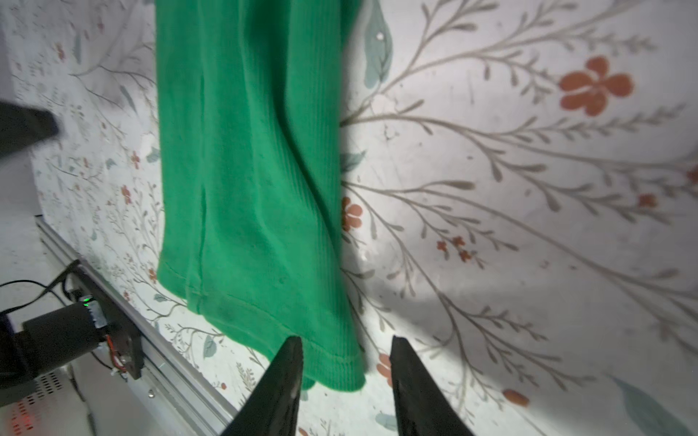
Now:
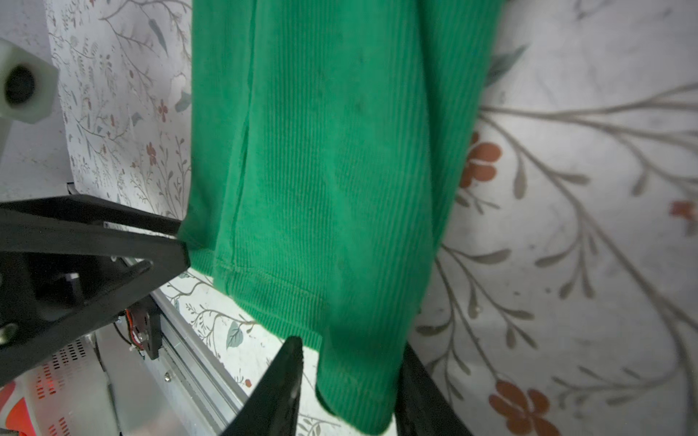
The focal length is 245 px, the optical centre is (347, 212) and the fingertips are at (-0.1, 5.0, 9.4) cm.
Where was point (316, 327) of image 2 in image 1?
[264, 334]
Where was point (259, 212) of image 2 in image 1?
[217, 250]
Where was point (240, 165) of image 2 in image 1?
[201, 215]
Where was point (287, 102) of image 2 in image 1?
[230, 175]
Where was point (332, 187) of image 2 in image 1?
[265, 229]
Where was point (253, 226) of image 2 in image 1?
[214, 260]
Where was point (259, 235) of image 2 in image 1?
[218, 266]
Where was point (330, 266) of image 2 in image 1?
[271, 285]
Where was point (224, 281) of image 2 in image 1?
[196, 303]
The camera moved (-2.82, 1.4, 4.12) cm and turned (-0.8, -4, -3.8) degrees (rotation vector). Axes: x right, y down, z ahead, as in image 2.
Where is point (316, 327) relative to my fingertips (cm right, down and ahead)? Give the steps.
Same point in image 1: (264, 334)
Lens distortion: small
Corrected for the turn = (264, 334) rotated by (0.8, 4, 3.8) degrees = (276, 322)
Disparity in x = 276 - 316 = -40 px
Pixels from centre = 276 - 347 = -71 px
Depth = (focal length × move right - pixels from centre × move ahead) / disparity = (245 × (-2.82) - (-71) × 4.12) / (-40) = (-690.9 - (-292.52)) / (-40) = -398.38 / (-40) = 10.0 cm
Right of the camera ≈ -1.2 cm
Down from the camera ≈ 4.4 cm
From the fingertips = (right, down, depth) - fingertips = (-1.2, 4.4, 10.0) - (-0.1, 5.0, 9.4) = (-1.1, -0.6, 0.6) cm
Is that point where the fingertips would close? maybe
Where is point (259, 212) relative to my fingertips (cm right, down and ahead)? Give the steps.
Same point in image 1: (217, 250)
Lens distortion: small, but non-square pixels can throw off triangulation
Estimated depth ≈ 11.2 cm
Right of the camera = (x - centre x) × depth / focal length = (259 - 347) × 11.2 / 245 = -4.0 cm
Down from the camera = (y - centre y) × depth / focal length = (212 - 212) × 11.2 / 245 = 0.0 cm
From the fingertips = (right, down, depth) - fingertips = (-4.0, 0.0, 11.2) - (-0.1, 5.0, 9.4) = (-3.9, -5.0, 1.8) cm
Is that point where the fingertips would close? no
